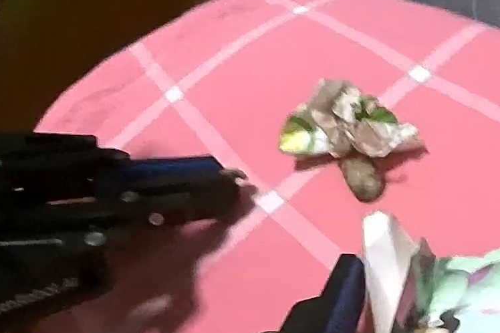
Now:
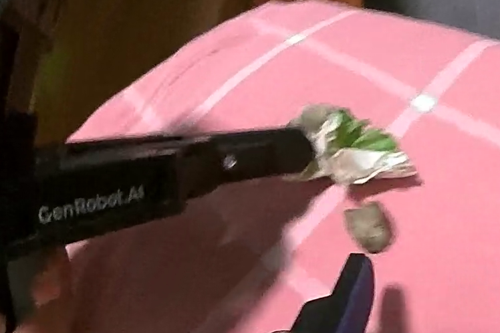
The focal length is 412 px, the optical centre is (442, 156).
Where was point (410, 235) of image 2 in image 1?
[402, 187]
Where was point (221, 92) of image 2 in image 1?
[226, 53]
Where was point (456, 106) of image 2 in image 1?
[451, 79]
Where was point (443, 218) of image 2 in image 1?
[433, 174]
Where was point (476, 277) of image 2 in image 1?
[462, 228]
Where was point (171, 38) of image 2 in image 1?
[177, 3]
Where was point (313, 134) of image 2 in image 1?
moved
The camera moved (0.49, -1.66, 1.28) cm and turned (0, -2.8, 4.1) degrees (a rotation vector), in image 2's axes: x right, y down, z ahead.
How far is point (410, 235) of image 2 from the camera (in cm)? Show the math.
In image 1: (402, 187)
Lens distortion: small
With the camera's turn undone = (402, 187) rotated by (0, 2.8, -4.1) degrees = (425, 189)
Parallax in y = 189 − 235 = -46 px
Pixels from centre = 189 − 156 = 33 px
Depth = (focal length × move down − pixels from centre × move ahead) / parallax = (412 × (-1.66) − 33 × 1.28) / (-46) = (-683.92 − 42.24) / (-46) = -726.16 / (-46) = 15.8 cm
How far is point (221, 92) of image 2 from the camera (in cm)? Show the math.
In image 1: (226, 53)
Lens distortion: too large to triangulate
Depth by eye ≈ 21.5 cm
